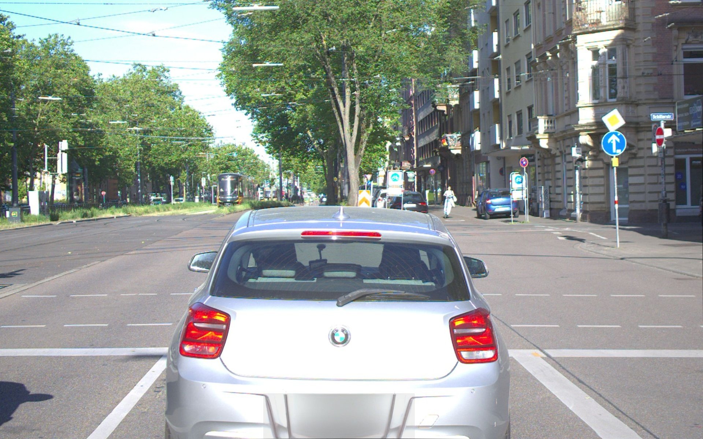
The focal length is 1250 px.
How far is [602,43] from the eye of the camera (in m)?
50.3

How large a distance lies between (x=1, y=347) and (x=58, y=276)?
9.69 m

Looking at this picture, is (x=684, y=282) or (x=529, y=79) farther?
(x=529, y=79)

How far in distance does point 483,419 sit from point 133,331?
7893mm

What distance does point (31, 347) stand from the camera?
39.1ft

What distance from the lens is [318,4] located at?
61.6 meters

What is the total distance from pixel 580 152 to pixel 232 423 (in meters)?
47.0

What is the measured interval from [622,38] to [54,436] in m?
44.6

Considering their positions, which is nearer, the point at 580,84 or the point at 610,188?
the point at 610,188

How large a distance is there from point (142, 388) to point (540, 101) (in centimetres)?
5821

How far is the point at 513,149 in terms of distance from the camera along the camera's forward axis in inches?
2699

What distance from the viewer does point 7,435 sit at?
774 cm

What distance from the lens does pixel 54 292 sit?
18084mm

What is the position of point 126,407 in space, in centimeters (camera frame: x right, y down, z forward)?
(-154, 133, 870)

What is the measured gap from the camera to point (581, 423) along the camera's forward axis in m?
8.41

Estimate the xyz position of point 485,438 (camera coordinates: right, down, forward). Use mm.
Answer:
(655, 1064, 6017)

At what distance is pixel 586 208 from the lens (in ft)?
180

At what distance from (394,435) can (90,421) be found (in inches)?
112

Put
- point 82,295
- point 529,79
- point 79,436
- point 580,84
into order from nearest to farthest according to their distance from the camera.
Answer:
point 79,436 → point 82,295 → point 580,84 → point 529,79

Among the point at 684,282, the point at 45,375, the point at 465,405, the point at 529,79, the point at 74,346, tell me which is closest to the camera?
the point at 465,405

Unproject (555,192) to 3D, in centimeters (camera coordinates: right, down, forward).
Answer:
(998, -107, 6069)

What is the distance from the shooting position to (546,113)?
6420 centimetres

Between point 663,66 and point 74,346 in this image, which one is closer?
point 74,346
